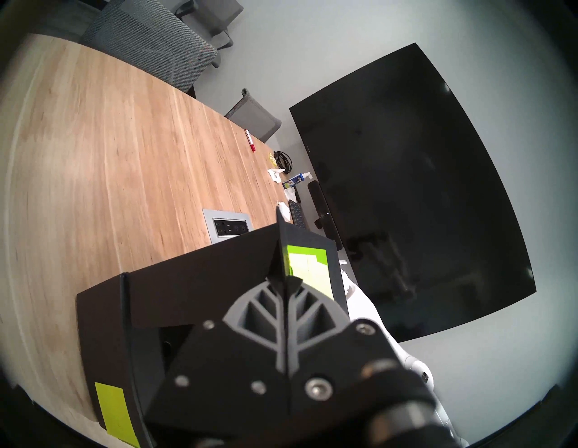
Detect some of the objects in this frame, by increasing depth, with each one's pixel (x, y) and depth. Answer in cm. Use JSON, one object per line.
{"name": "gray office chair", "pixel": [144, 34], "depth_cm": 55.4}
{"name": "large black television", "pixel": [427, 224], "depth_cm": 113.1}
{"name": "gray office chair", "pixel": [247, 113], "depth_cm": 114.0}
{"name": "white crumpled tissue", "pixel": [284, 209], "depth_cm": 119.9}
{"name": "black keyboard", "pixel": [298, 218], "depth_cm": 135.2}
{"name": "white crumpled tissue", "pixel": [290, 193], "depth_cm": 143.3}
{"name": "coiled black cable", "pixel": [283, 161], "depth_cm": 152.2}
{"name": "gray office chair", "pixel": [208, 18], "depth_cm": 156.4}

